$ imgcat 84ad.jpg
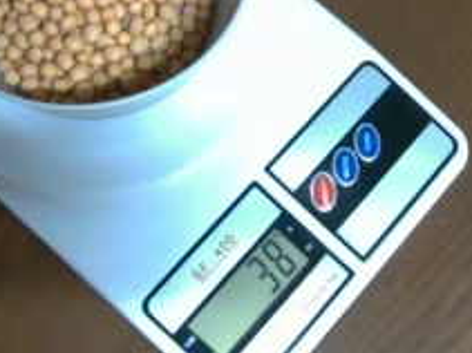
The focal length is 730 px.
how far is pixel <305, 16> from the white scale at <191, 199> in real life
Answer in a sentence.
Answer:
The direct distance between the white scale at <191, 199> and pixel <305, 16> works out to 9.5 cm.
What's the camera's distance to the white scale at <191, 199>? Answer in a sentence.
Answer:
From the lens, the white scale at <191, 199> is about 28.9 cm away.
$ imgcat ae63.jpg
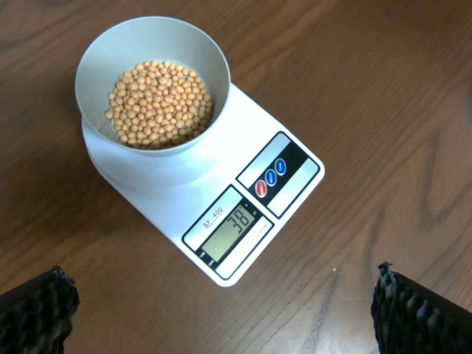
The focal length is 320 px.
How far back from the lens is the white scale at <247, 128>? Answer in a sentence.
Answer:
In this image, the depth of the white scale at <247, 128> is roughly 30.9 cm.
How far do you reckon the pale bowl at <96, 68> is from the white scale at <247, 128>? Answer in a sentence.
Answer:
From the pale bowl at <96, 68> to the white scale at <247, 128> it is 14.2 cm.
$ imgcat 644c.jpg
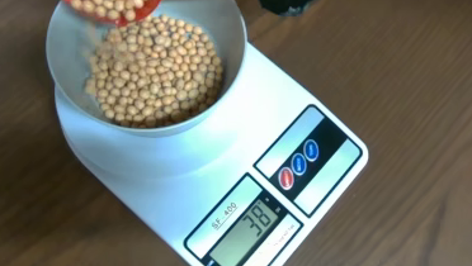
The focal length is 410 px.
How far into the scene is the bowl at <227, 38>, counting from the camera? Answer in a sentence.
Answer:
The estimated depth of the bowl at <227, 38> from the camera is 28.5 cm.
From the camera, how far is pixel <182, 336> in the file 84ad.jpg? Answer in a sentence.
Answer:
The camera's distance to pixel <182, 336> in the file 84ad.jpg comes out to 27.9 cm.
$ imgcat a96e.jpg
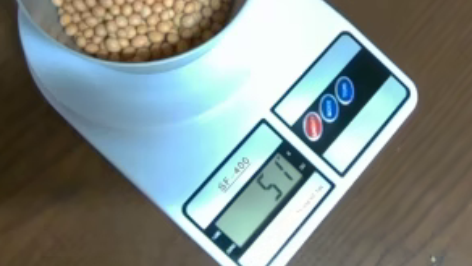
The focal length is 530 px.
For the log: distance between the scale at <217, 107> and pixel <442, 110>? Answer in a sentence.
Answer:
Pixel <442, 110> lies at a distance from the scale at <217, 107> of about 14.1 cm.
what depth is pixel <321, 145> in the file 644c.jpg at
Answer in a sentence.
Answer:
From where the picture was taken, pixel <321, 145> in the file 644c.jpg is about 30.6 cm away.
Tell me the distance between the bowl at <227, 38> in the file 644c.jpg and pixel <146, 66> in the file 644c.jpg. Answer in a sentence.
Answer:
Going straight from the bowl at <227, 38> in the file 644c.jpg to pixel <146, 66> in the file 644c.jpg covers 5.8 cm.
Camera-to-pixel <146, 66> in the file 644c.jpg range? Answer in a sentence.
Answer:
In camera coordinates, pixel <146, 66> in the file 644c.jpg has a depth of 28.4 cm.
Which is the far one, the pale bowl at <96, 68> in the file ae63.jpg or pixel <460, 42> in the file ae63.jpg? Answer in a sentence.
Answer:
When the pale bowl at <96, 68> in the file ae63.jpg and pixel <460, 42> in the file ae63.jpg are compared by camera distance, the farther is pixel <460, 42> in the file ae63.jpg.
